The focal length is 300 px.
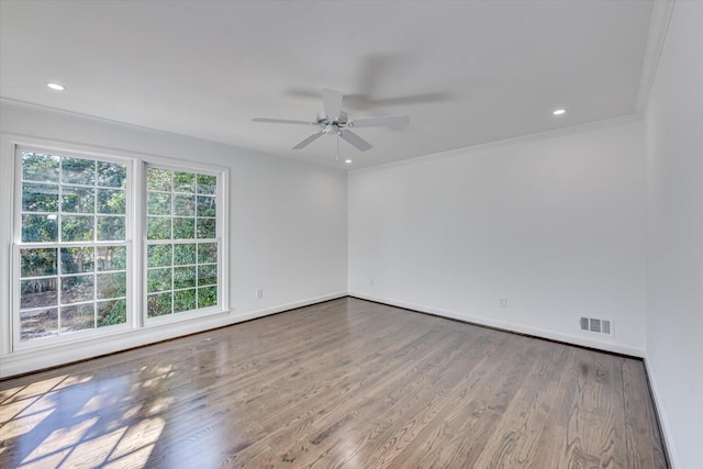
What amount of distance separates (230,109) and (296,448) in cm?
294

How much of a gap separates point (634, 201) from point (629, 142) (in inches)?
24.7

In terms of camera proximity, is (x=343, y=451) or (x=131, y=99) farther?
(x=131, y=99)

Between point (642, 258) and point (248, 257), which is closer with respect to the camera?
point (642, 258)

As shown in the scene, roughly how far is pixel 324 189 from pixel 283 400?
3.91 meters

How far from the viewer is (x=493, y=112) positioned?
10.0ft

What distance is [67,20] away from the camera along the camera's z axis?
1736 millimetres

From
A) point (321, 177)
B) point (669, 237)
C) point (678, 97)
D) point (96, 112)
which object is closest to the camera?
point (678, 97)

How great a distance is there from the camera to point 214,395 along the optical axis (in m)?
2.48

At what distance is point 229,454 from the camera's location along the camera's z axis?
184 centimetres

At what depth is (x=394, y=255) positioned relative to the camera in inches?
210

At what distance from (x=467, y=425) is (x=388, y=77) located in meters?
2.64

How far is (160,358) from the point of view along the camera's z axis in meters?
3.23

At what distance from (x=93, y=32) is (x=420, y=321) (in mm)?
4465

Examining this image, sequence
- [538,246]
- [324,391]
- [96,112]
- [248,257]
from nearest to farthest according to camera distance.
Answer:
[324,391], [96,112], [538,246], [248,257]

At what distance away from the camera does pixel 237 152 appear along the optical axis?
4.42m

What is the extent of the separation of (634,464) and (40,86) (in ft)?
16.5

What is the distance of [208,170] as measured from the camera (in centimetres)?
417

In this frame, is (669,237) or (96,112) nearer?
(669,237)

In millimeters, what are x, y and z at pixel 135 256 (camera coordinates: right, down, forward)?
(-2550, 260, 3562)

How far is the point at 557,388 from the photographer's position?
259 cm

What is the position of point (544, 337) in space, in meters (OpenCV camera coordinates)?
(2.38, 1.28, 3.72)

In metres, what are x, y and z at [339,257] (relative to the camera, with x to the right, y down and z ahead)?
(-0.23, 0.46, 5.97)
